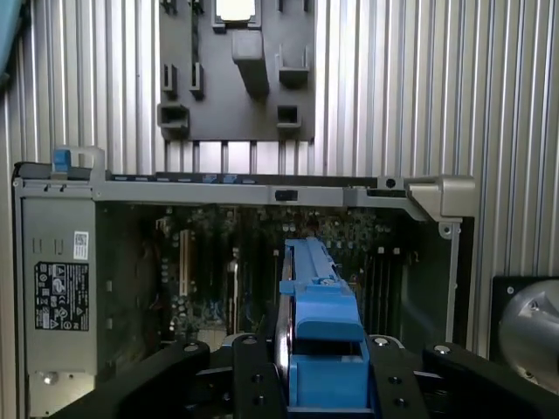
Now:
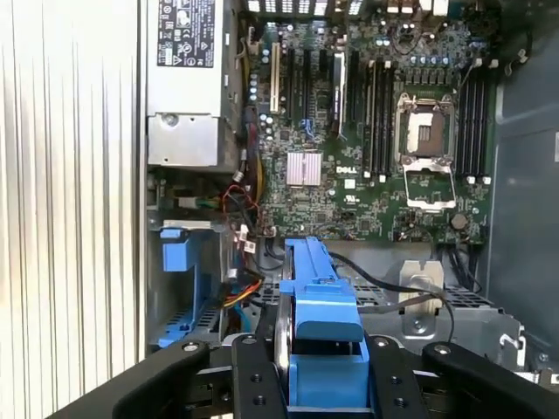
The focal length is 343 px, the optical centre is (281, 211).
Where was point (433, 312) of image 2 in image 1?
out of view
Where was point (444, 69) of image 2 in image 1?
[350, 250]
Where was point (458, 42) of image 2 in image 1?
[364, 224]
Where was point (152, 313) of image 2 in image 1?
out of view
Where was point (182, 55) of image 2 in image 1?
[59, 319]
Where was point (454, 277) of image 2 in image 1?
out of view
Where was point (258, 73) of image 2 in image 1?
[170, 255]
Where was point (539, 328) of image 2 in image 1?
out of view
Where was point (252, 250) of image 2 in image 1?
out of view
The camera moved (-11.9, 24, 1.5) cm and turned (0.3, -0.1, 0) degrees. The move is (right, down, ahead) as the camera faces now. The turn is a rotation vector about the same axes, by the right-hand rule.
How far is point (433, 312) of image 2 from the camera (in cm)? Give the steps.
Same point in image 1: out of view, so can't triangulate
Depth ≈ 38.1 cm
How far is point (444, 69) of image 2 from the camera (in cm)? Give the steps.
Same point in image 1: (350, 250)
Lens distortion: small
With the camera's turn undone = (350, 250) rotated by (-0.3, 0.1, 0) degrees = (351, 252)
Disparity in y = 252 - 69 = 183 px
Pixels from centre = 252 - 211 = 41 px
Depth = (focal length · move down - pixels from centre · move ahead) / disparity = (343 · 24 - 41 · 1.5) / 183 = (8232 - 61.5) / 183 = 8170.5 / 183 = 44.6 cm
